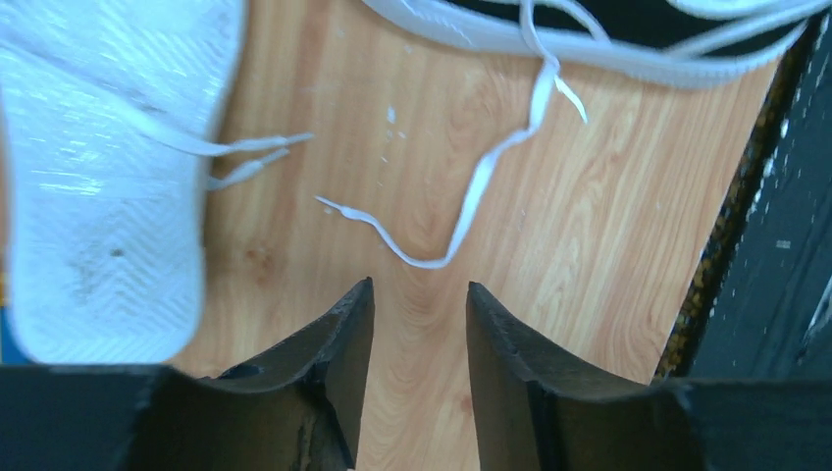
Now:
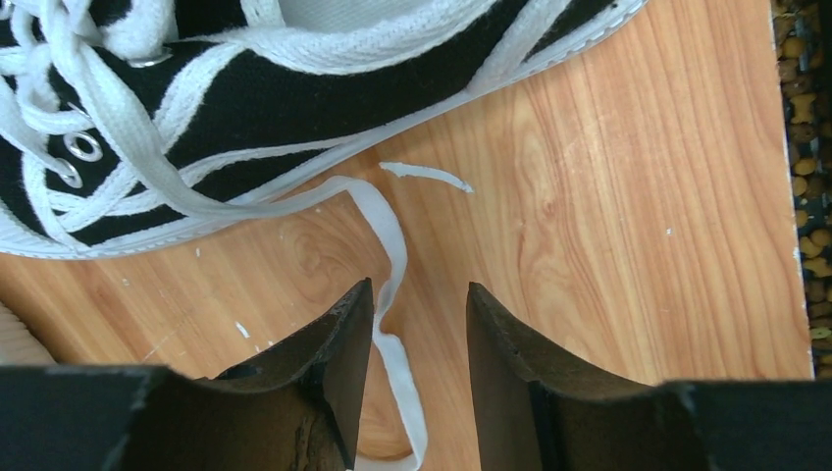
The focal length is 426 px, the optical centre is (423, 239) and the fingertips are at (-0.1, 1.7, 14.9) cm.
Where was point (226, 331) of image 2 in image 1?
[379, 108]
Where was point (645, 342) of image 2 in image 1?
[610, 262]
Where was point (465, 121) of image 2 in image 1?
[608, 84]
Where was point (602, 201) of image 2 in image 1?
[640, 170]
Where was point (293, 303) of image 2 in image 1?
[440, 121]
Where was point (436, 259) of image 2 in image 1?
[542, 146]
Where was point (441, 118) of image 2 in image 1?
[600, 73]
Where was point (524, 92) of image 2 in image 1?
[641, 91]
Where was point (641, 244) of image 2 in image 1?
[642, 205]
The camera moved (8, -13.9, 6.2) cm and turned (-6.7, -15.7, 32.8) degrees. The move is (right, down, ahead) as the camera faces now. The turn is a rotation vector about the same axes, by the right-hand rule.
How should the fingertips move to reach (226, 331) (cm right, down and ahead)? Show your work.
Same point in image 1: (379, 108)
Lens distortion: small
Without the rotation = (379, 108) rotated by (6.7, 15.7, -32.8) degrees = (410, 70)
Parallax in y = 70 - 331 = -261 px
Pixels from centre = 70 - 239 = -169 px
Depth = (focal length * move down - pixels from centre * move ahead) / parallax = (426 * (-13.9) - (-169) * 6.2) / (-261) = (-5921.4 - (-1047.8)) / (-261) = -4873.6 / (-261) = 18.7 cm
Right of the camera ≈ -8.8 cm
Down from the camera ≈ 4.1 cm
From the fingertips = (right, down, depth) - fingertips = (-8.8, 4.1, 18.7) - (-0.1, 1.7, 14.9) = (-8.7, 2.4, 3.8) cm
Would closing now pinch that exact spot? no
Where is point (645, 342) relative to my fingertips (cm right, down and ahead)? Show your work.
Same point in image 1: (610, 262)
Lens distortion: small
Without the rotation = (610, 262) rotated by (6.7, 15.7, -32.8) degrees = (733, 51)
Parallax in y = 51 - 342 = -291 px
Pixels from centre = 51 - 239 = -188 px
Depth = (focal length * move down - pixels from centre * move ahead) / parallax = (426 * (-13.9) - (-188) * 6.2) / (-291) = (-5921.4 - (-1165.6)) / (-291) = -4755.8 / (-291) = 16.3 cm
Right of the camera = (x - centre x) * depth / focal length = (645 - 423) * 16.3 / 426 = 8.5 cm
Down from the camera = (y - centre y) * depth / focal length = (342 - 239) * 16.3 / 426 = 3.9 cm
From the fingertips = (right, down, depth) - fingertips = (8.5, 3.9, 16.3) - (-0.1, 1.7, 14.9) = (8.6, 2.2, 1.4) cm
Would closing now pinch that exact spot? no
